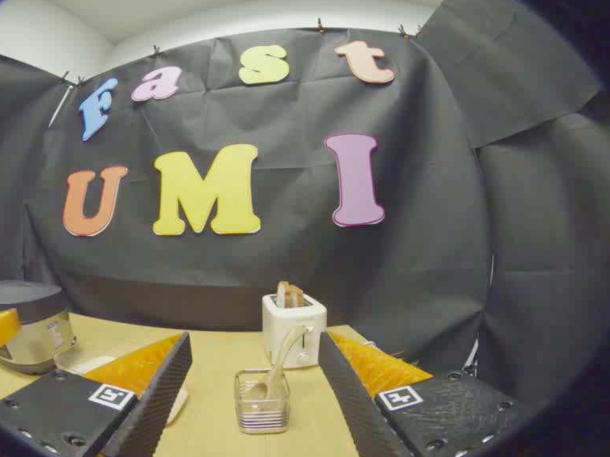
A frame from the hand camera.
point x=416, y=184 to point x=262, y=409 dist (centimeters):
76.0
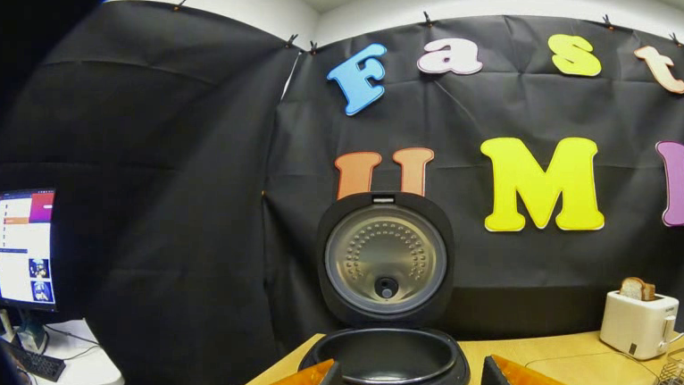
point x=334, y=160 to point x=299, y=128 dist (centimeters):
21.7
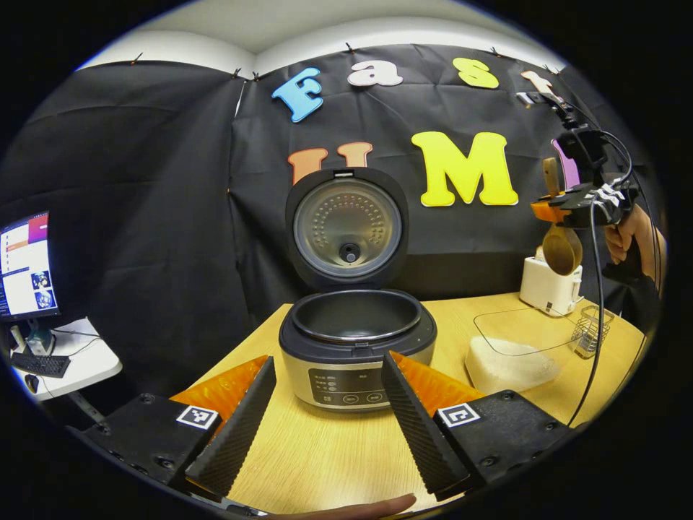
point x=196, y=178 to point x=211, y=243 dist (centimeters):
29.2
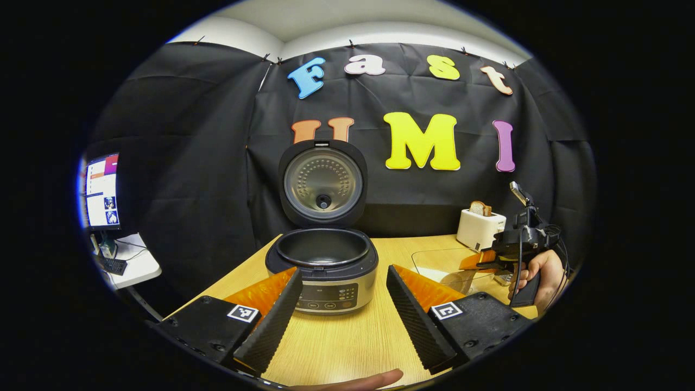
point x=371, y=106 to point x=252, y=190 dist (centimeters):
76.4
